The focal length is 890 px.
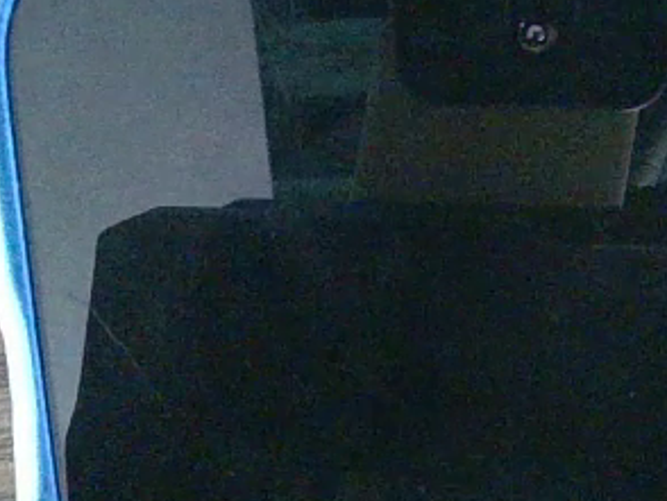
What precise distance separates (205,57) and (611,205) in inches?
1.42

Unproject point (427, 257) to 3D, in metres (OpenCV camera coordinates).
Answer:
(0.008, 0.001, 0.077)

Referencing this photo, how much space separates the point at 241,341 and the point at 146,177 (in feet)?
0.054

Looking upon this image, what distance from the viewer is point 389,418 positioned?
8.0cm

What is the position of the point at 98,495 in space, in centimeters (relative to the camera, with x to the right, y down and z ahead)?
(-2.2, 2.3, 8.5)

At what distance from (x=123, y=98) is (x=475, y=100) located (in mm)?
29

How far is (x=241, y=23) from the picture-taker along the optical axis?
73 millimetres

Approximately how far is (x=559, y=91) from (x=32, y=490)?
0.075m

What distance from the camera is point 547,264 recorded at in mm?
76

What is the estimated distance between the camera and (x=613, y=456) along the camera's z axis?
0.259ft

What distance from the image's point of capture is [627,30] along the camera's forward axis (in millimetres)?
71

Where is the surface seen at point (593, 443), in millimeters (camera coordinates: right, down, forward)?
(24, 18, 79)

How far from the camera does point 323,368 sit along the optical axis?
80mm

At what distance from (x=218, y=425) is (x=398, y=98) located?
0.110 ft

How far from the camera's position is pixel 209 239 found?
7.8 centimetres

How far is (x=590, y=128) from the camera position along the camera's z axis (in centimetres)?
7.3

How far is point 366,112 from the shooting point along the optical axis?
2.94 inches
